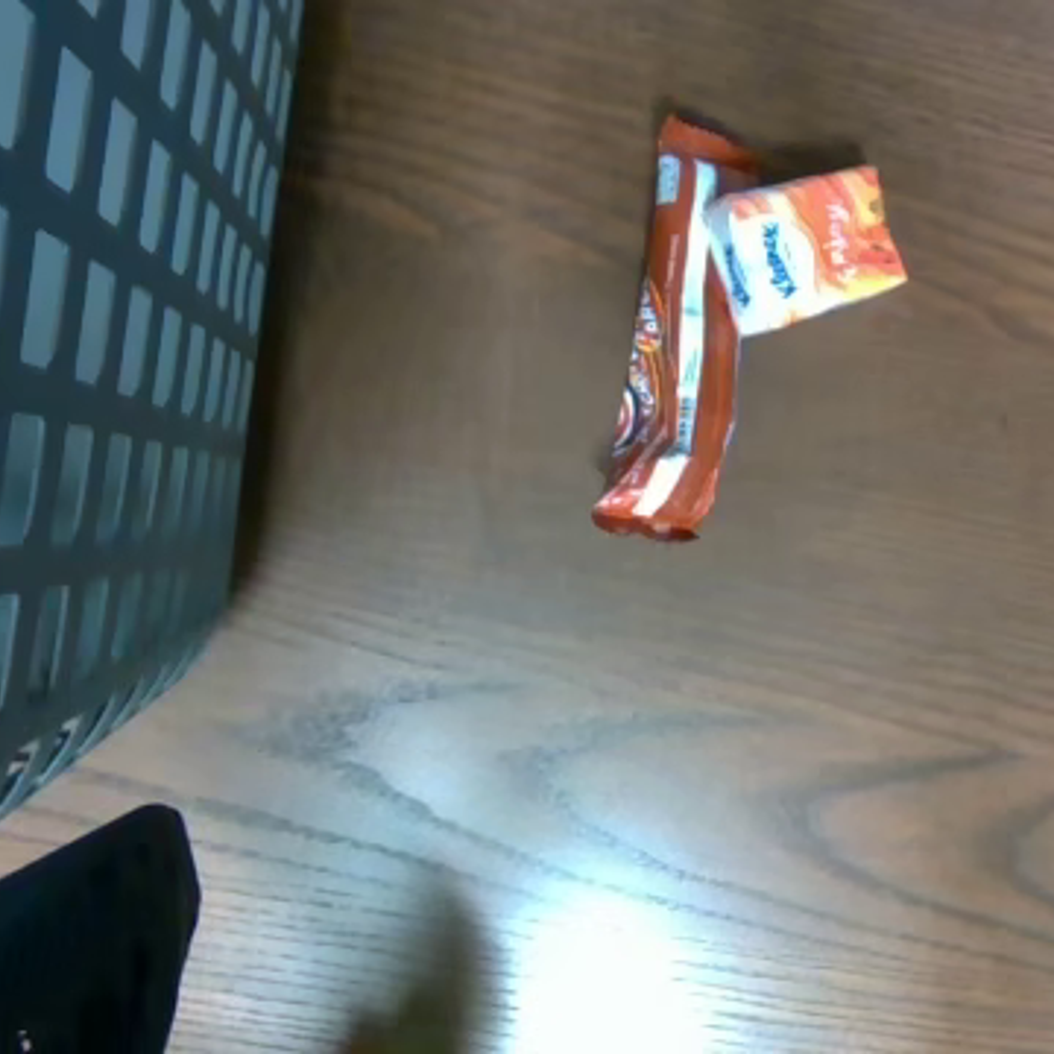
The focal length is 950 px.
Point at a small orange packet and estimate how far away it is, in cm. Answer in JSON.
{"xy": [803, 253], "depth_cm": 36.4}
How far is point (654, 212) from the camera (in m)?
0.386
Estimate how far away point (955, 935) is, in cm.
41.7
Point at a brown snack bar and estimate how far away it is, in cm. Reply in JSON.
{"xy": [680, 376], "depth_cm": 37.6}
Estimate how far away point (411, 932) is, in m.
0.402
